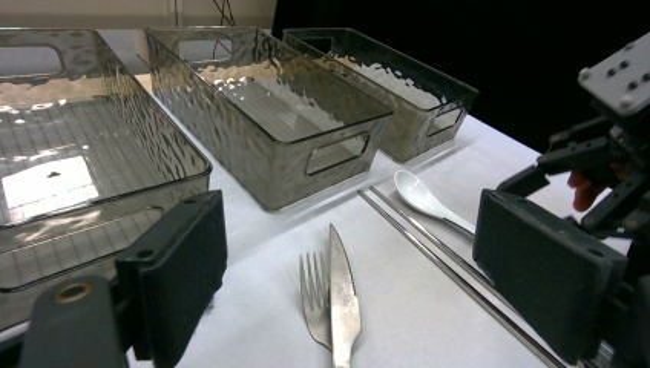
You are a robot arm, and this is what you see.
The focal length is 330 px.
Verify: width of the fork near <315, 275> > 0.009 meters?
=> yes
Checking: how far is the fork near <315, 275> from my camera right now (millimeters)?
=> around 260 millimeters
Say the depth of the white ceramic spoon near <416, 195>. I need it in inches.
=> around 13.8 inches
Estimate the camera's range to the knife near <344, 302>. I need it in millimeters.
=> around 234 millimeters
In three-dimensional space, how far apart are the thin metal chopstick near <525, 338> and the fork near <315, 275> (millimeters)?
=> around 171 millimeters
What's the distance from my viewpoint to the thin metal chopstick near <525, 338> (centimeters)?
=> around 25.7 centimeters
